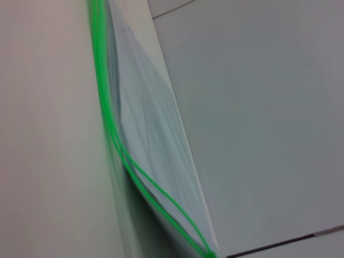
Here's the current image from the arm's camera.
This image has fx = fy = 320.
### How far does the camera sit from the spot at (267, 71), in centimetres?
48.1 centimetres

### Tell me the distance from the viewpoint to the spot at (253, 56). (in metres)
0.491 metres

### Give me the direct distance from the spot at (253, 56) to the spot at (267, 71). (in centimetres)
3.2 centimetres

